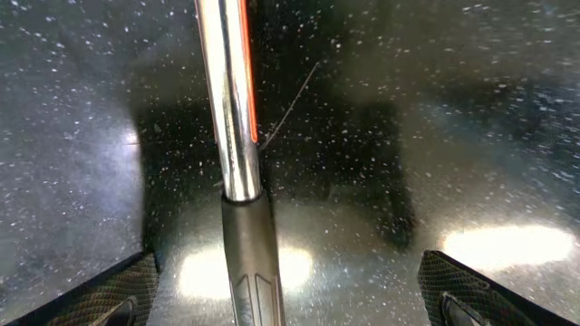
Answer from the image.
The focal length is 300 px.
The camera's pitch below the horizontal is 67 degrees.
